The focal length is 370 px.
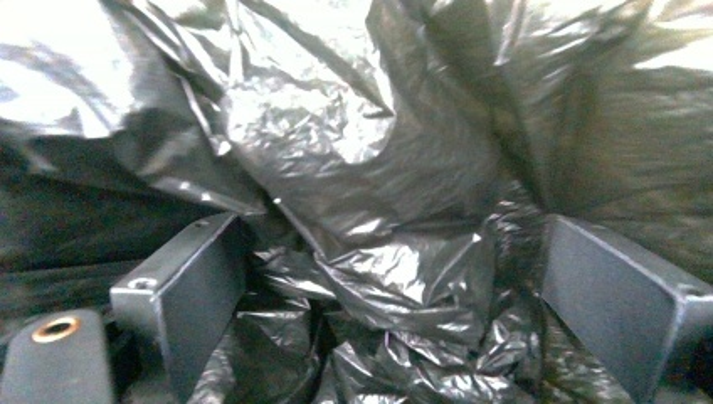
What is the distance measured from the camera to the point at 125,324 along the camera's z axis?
0.206 feet

